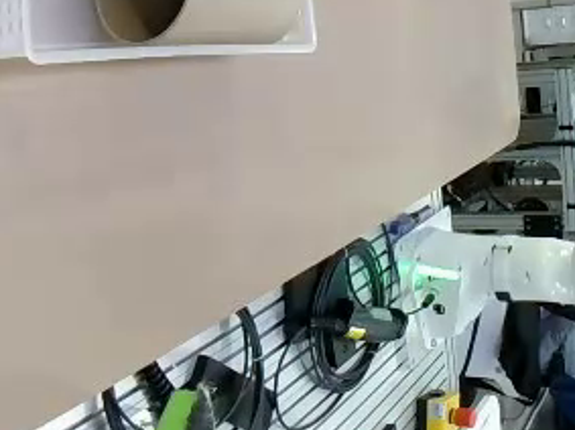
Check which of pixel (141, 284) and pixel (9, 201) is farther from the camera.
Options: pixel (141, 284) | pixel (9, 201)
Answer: pixel (141, 284)
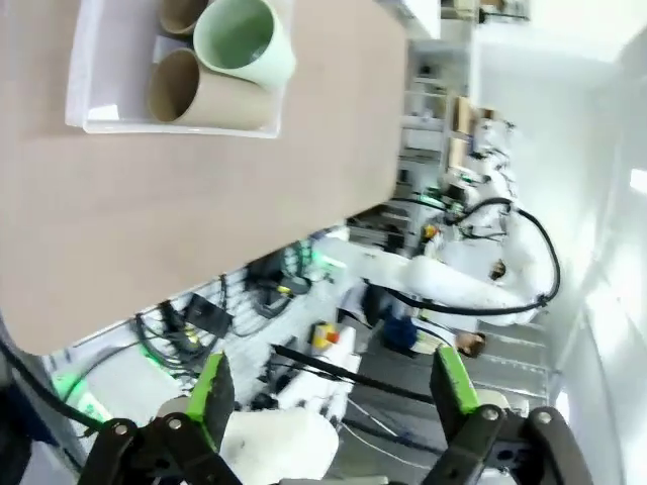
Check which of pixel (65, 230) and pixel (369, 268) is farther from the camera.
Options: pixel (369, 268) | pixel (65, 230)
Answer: pixel (369, 268)
